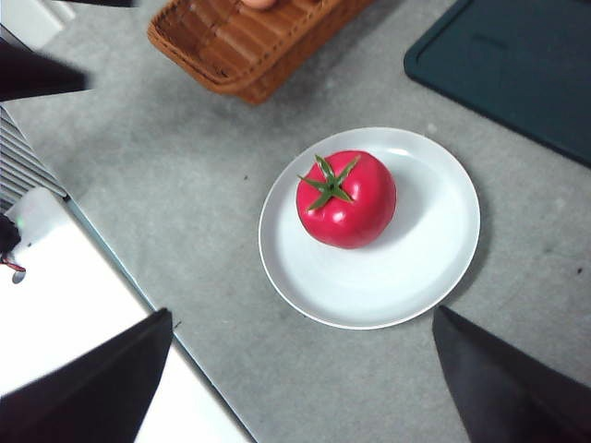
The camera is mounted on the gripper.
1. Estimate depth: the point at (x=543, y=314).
0.296 m
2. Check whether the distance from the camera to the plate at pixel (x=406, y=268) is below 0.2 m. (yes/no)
no
